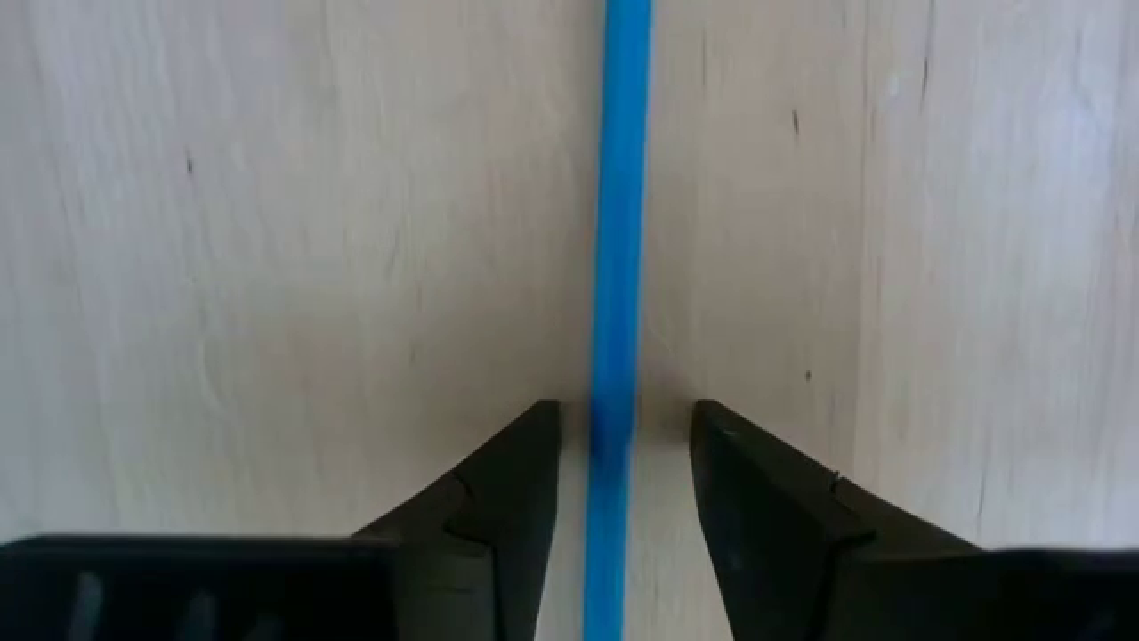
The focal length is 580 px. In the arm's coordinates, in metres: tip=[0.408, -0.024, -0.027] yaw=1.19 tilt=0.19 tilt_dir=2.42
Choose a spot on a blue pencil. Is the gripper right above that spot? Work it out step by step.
Blue pencil: at (622, 212)
Spot straight below the gripper: (628, 426)
Error right in the picture ≈ -0.002 m
Error up in the picture ≈ 0.039 m
Picture right, in the arm's axes = (cos(yaw), sin(yaw)) = (cos(1.19), sin(1.19)) = (0.372, 0.928)
Picture up, in the arm's axes = (-sin(yaw), cos(yaw)) = (-0.928, 0.372)
Move = error right × picture right + error up × picture up = -0.002 × (0.372, 0.928) + 0.039 × (-0.928, 0.372) = (-0.037, 0.013) m
Goal = tip + move = (0.408, -0.024) + (-0.037, 0.013) = (0.371, -0.011) m
Distance to move = √((-0.037)² + 0.013²) = 0.039 m
Lined up (within 0.02 m)? 0.039 ≥ 0.02, so no
